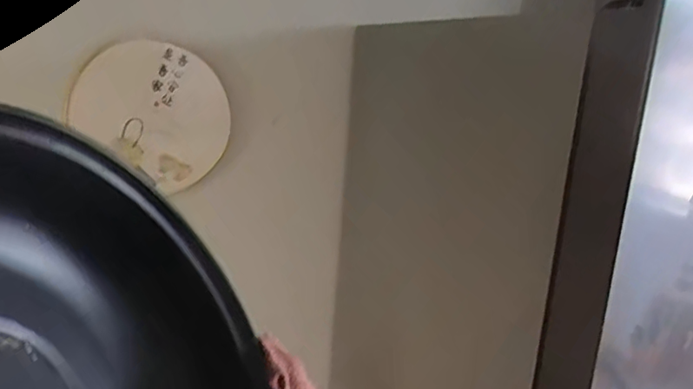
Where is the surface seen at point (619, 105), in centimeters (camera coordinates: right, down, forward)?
(30.1, -9.8, 60.5)

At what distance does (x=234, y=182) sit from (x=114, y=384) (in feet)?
2.75

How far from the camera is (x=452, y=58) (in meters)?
1.04

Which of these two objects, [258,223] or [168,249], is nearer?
[168,249]

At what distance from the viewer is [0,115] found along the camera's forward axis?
0.893 ft

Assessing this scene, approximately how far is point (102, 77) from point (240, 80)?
11.45 inches

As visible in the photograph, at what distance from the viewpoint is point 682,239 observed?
0.75 metres

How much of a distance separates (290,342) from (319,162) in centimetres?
42.8

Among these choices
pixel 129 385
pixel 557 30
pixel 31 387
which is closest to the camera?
pixel 31 387

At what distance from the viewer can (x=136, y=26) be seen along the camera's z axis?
46.37 inches

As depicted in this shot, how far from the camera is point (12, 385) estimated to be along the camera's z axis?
0.968ft

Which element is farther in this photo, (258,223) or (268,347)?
(258,223)

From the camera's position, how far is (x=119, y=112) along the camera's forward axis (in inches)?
39.60

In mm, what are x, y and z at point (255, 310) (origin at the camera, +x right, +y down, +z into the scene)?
(-204, 261, 1239)

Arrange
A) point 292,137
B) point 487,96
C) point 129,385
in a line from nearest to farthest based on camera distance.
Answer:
point 129,385 → point 487,96 → point 292,137

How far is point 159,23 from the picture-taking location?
1159 millimetres

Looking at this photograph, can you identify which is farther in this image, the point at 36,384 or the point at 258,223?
the point at 258,223

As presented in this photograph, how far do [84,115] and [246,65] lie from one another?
0.34 metres

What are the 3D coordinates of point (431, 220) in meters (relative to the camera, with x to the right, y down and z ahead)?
(0.170, 0.053, 1.101)

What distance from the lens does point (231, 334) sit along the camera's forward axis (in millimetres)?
384

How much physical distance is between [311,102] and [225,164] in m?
0.24

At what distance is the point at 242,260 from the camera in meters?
1.23

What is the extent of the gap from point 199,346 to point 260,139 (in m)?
0.86
